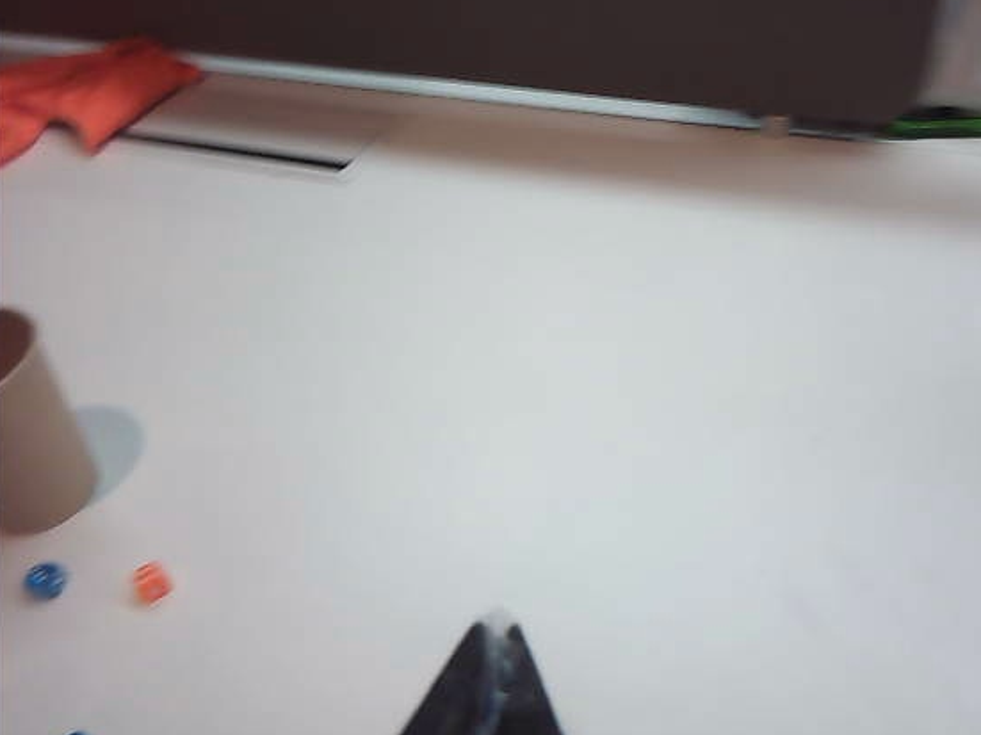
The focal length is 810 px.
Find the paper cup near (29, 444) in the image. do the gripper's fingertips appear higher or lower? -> Lower.
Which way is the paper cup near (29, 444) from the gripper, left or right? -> Left.
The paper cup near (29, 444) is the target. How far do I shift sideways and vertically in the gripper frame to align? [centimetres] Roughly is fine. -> 24 centimetres to the left, 16 centimetres down.
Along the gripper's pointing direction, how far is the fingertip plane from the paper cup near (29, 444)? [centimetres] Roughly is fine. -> Roughly 21 centimetres.
